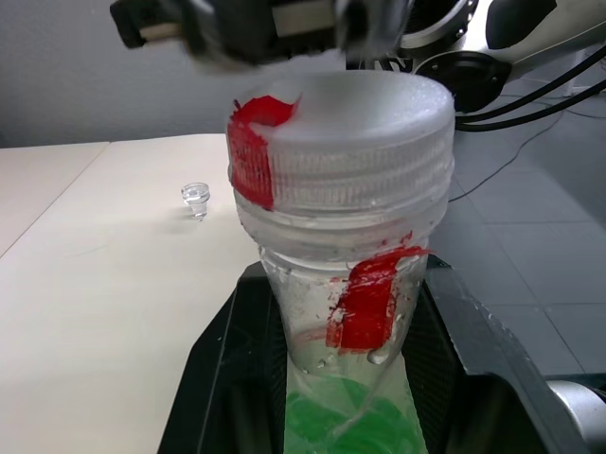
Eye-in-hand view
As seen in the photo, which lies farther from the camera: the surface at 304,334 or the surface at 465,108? The surface at 465,108.
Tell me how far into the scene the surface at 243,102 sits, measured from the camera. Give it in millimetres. 63 mm.
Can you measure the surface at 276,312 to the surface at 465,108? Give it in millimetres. 282 mm.
